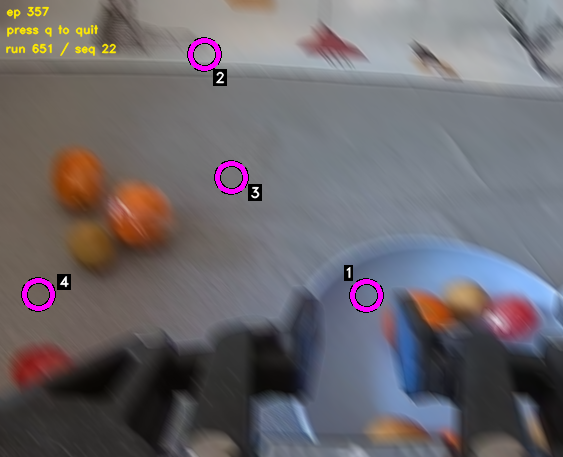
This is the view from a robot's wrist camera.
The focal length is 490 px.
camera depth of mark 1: 27.8 centimeters.
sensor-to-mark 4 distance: 25.0 centimeters.
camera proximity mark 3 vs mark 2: Mark 3.
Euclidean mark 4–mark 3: 16.6 centimeters.
